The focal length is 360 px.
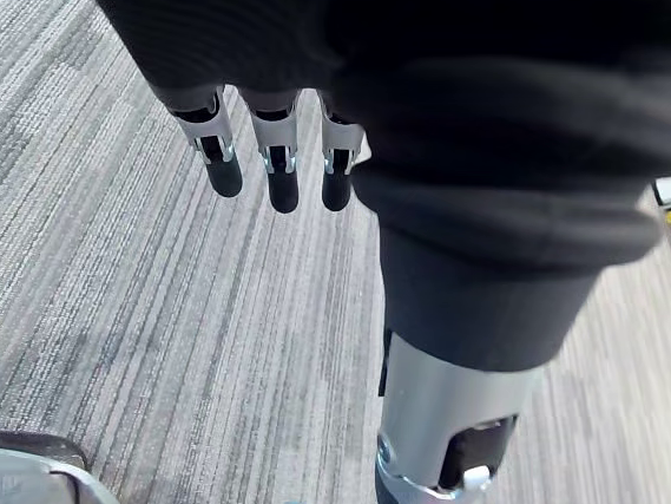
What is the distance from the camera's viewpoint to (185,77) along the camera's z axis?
8.3 centimetres

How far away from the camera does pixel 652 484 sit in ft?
3.636

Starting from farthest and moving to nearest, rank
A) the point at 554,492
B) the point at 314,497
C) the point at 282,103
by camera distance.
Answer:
the point at 554,492
the point at 314,497
the point at 282,103

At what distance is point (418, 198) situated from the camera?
0.060 meters

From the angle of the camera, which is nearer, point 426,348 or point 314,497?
point 426,348

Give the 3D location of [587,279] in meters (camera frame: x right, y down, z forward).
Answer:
(0.046, 0.005, 0.063)

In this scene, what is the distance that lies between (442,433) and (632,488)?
1.430 meters

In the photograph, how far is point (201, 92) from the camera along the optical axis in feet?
0.319

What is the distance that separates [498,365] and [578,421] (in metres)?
1.123

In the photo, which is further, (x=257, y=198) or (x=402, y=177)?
(x=257, y=198)

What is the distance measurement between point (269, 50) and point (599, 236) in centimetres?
6.7

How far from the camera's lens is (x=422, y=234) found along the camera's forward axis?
0.197ft

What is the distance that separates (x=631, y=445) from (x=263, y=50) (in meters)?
1.539

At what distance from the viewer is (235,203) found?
0.498m

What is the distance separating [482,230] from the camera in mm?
54

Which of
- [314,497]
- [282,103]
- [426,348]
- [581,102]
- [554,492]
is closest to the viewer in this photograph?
[581,102]

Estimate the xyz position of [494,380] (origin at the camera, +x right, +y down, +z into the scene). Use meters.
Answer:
(0.031, 0.026, 0.069)

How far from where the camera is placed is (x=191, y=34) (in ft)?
0.225

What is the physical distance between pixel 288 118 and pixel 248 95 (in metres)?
0.033

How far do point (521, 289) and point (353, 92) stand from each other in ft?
0.147

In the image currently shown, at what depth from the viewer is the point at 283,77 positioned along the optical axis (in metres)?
0.075

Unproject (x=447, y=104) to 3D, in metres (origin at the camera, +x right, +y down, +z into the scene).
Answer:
(0.016, -0.021, 0.051)

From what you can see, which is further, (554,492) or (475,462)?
(554,492)
